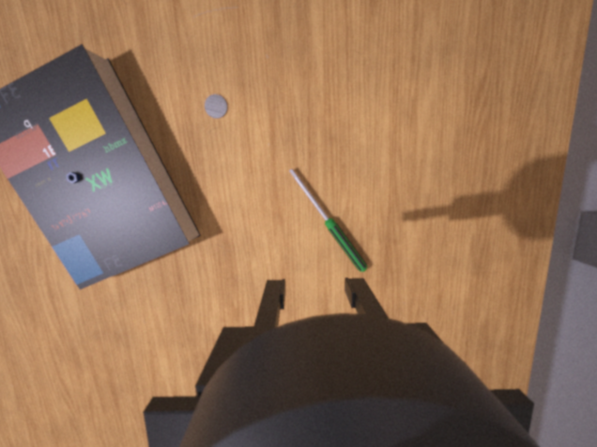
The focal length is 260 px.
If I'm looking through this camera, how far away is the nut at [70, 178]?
Approx. 26.7cm.
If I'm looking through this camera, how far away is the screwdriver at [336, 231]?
Approx. 29.5cm.
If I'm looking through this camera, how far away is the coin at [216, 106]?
Approx. 27.9cm.
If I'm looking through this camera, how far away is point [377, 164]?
Approx. 29.0cm.
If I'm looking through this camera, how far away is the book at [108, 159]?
Approx. 26.4cm.
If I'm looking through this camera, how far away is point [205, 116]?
Approx. 28.4cm.
